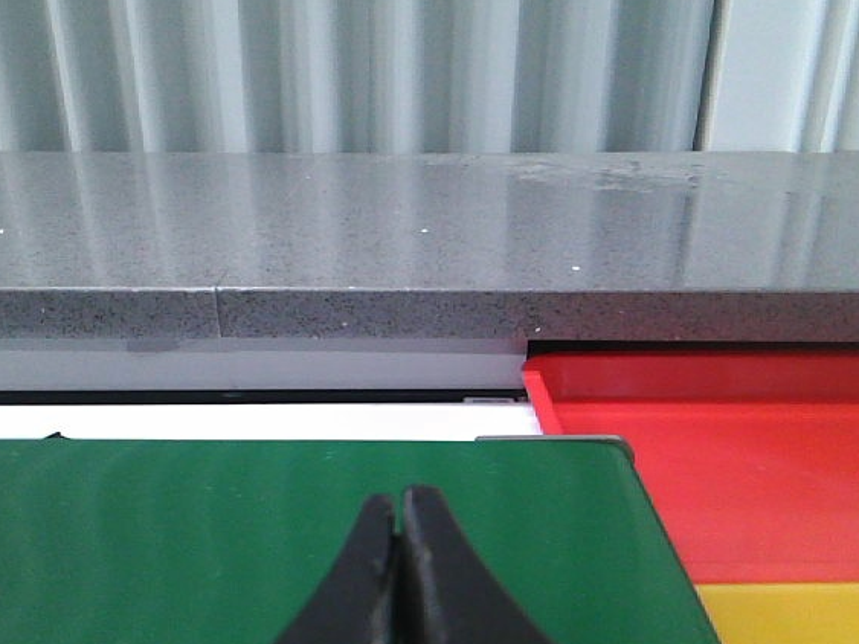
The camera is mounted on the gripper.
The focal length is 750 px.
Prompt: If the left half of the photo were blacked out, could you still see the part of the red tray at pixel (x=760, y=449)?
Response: yes

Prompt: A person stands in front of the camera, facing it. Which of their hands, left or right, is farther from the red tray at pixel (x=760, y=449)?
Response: right

